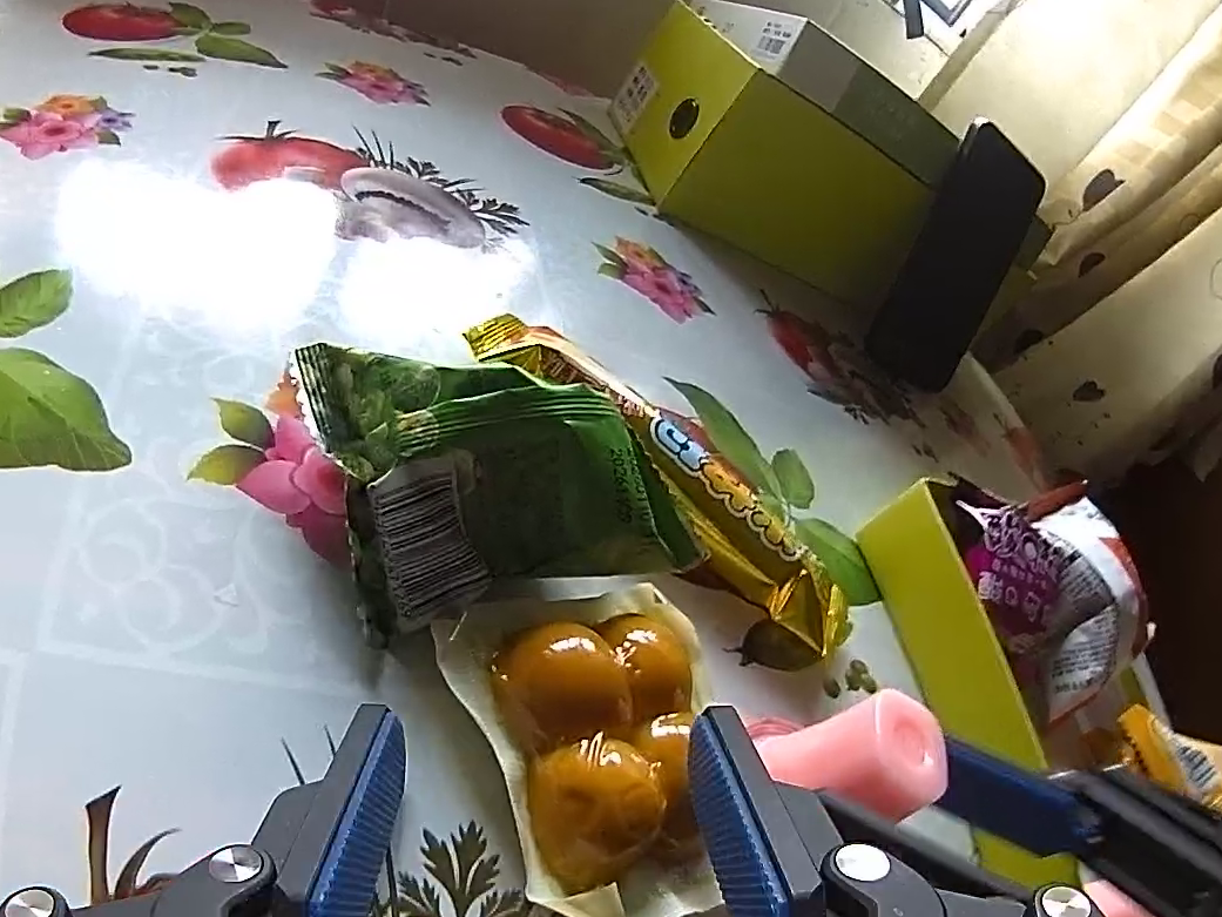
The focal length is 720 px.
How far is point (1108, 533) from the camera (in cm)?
23.7
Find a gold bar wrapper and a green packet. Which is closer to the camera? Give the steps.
Gold bar wrapper: at (756, 555), depth ≈ 18.3 cm
Green packet: at (528, 477), depth ≈ 14.3 cm
Compare the depths: 14.3 < 18.3
Answer: green packet
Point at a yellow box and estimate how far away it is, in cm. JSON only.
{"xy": [945, 635], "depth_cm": 20.4}
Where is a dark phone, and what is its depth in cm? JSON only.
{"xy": [965, 249], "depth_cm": 33.5}
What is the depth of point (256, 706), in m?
0.12
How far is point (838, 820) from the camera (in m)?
0.12
